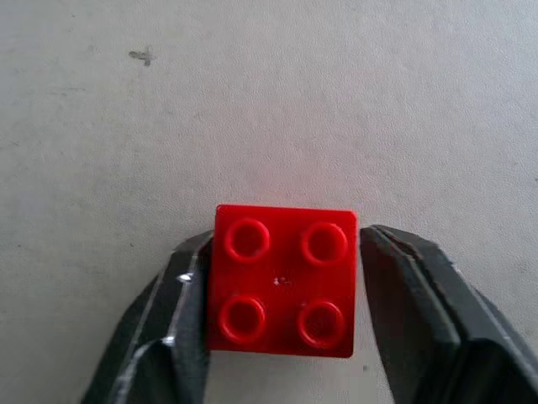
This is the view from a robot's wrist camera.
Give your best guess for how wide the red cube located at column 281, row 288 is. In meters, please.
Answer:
0.034
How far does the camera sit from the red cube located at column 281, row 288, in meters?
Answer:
0.075
